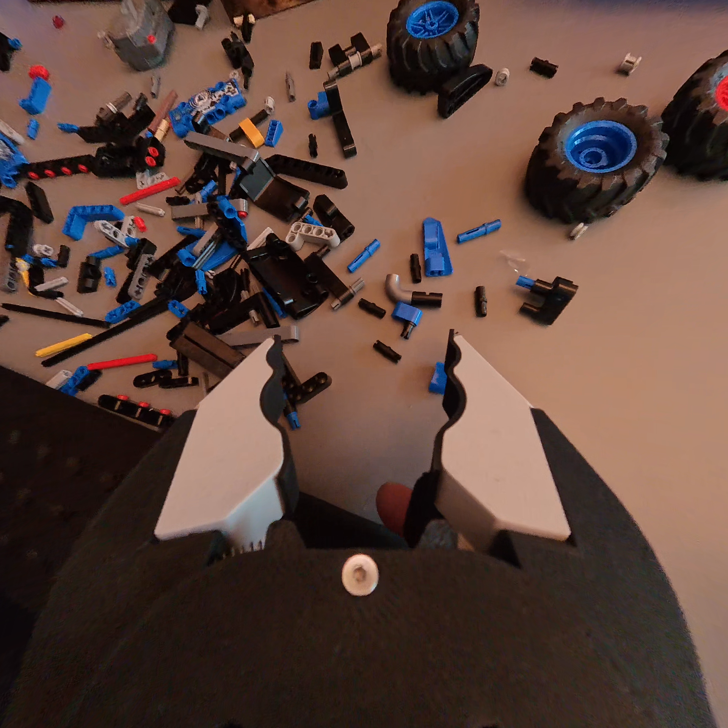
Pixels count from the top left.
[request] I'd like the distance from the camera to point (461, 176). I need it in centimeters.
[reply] Depth: 18.4 centimeters.
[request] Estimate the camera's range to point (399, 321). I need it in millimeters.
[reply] It's 170 millimeters away.
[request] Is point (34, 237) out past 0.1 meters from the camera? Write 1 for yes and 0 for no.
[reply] 1
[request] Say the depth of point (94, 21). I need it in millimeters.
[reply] 288 millimeters or so.
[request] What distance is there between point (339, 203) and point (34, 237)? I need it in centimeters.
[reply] Roughly 24.2 centimeters in a straight line.
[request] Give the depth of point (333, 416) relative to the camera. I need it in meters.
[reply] Roughly 0.165 meters from the viewpoint.
